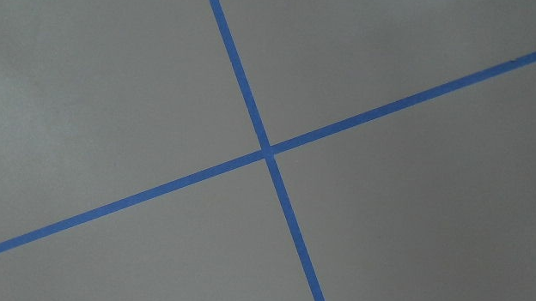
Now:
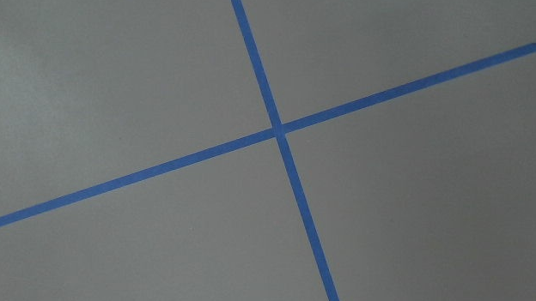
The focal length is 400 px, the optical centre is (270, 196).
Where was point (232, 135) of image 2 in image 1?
[222, 157]
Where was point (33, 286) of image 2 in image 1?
out of view
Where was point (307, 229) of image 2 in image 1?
[297, 247]
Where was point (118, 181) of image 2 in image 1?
[113, 205]
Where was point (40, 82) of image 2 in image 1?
[37, 111]
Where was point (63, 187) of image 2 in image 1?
[61, 212]
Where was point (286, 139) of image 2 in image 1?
[275, 160]
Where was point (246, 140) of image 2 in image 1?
[236, 162]
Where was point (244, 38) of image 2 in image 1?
[232, 63]
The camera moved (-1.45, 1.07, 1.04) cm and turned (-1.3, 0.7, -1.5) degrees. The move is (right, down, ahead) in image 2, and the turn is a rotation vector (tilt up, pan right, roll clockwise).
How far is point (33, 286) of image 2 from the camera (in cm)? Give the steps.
Match in image 1: out of view, so can't triangulate
Estimated depth ≈ 41.6 cm
